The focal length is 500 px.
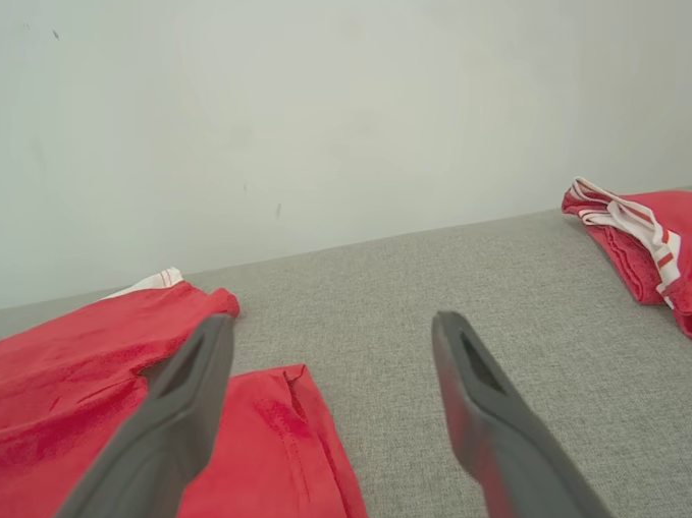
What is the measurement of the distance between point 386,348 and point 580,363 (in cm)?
10.7

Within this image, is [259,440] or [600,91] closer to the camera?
[259,440]

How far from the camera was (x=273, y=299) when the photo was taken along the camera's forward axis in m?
0.386

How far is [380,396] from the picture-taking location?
0.260m

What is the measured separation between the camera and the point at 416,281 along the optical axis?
0.371m

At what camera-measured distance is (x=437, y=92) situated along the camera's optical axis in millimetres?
580

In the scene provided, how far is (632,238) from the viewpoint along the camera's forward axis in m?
0.339

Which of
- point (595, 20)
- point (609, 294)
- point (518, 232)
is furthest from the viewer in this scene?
point (595, 20)

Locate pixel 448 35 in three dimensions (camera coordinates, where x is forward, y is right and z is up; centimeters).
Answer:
(55.9, 11.0, 23.8)

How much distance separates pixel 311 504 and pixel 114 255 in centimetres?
57.4

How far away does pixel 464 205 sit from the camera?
62.5 centimetres

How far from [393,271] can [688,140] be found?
16.96 inches

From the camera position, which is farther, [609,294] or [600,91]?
[600,91]

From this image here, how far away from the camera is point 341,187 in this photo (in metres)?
0.625

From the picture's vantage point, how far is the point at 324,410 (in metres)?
0.253

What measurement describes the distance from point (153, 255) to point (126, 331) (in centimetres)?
33.9

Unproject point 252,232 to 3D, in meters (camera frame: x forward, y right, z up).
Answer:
(0.652, -0.122, 0.033)

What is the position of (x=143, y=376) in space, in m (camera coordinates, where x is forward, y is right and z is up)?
(0.298, -0.124, -0.072)

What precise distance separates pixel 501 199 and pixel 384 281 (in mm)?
302

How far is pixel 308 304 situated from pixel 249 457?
15.1 cm

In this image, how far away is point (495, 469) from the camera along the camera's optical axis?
74mm

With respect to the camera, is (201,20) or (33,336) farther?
(201,20)

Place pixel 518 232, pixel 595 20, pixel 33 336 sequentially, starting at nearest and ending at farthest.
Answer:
pixel 33 336
pixel 518 232
pixel 595 20
